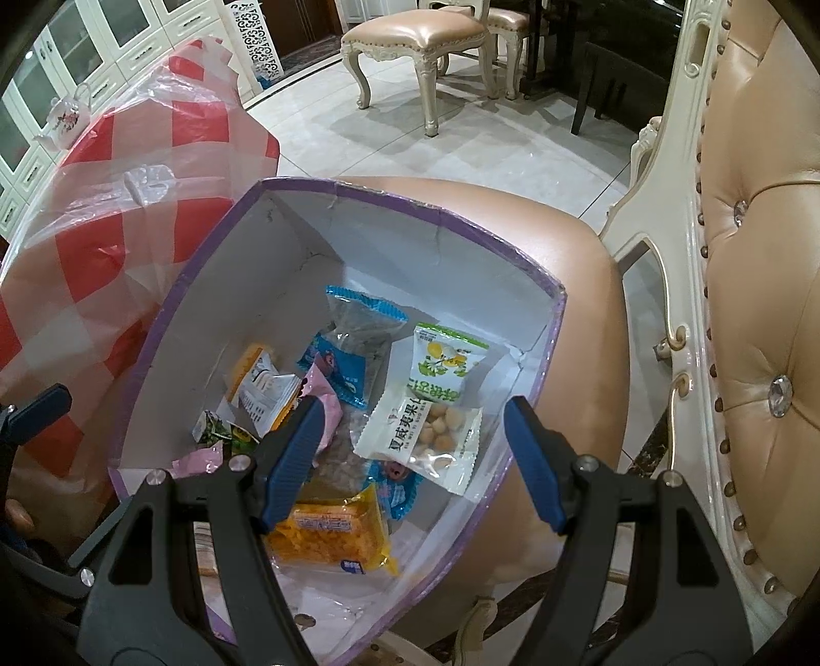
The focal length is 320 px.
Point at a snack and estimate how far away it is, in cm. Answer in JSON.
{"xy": [445, 354], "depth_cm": 22.8}
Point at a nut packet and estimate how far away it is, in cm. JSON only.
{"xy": [431, 438], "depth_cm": 20.3}
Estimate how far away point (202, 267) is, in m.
0.20
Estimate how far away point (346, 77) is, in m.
1.60
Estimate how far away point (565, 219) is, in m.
0.34
